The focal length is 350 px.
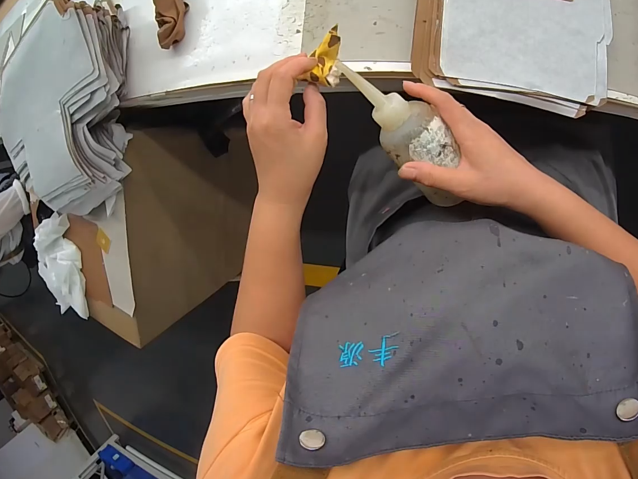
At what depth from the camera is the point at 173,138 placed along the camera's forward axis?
775mm

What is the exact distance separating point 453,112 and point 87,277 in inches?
31.49

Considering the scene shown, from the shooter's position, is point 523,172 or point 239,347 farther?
point 239,347

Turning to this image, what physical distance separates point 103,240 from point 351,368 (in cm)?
61.1

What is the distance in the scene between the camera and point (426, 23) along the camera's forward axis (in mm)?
283

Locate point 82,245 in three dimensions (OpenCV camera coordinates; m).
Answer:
(-0.535, 0.024, 0.646)

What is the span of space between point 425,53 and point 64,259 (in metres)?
0.784

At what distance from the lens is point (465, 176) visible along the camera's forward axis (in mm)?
258

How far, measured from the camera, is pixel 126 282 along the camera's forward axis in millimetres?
610

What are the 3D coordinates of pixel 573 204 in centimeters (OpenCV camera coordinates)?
(21.5, -2.7, 23.7)

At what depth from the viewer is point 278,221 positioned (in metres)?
0.305

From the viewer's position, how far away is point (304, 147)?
0.281 meters

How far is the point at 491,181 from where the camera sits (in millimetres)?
249

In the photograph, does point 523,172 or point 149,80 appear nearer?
point 523,172

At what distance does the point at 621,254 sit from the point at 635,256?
0.022 metres

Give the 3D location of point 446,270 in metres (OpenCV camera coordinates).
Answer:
(0.083, 0.021, 0.218)

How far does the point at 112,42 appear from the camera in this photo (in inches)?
15.48

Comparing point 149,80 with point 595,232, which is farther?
point 149,80

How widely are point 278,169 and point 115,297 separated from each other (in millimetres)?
573

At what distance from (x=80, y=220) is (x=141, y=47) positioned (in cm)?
40.0

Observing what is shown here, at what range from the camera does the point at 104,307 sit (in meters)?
0.682
